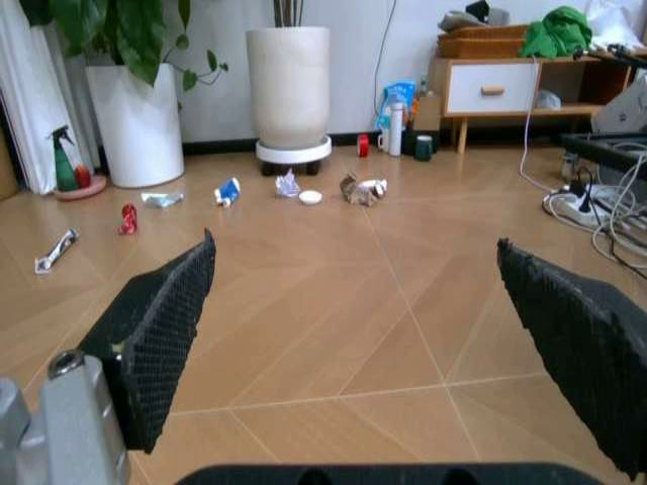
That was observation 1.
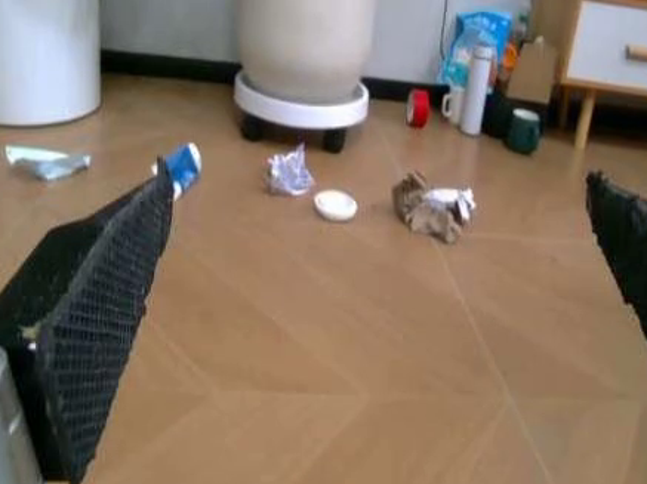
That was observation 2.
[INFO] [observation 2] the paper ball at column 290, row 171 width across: 0.1m
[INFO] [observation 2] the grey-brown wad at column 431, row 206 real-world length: 0.2m
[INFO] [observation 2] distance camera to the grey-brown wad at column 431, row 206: 1.0m
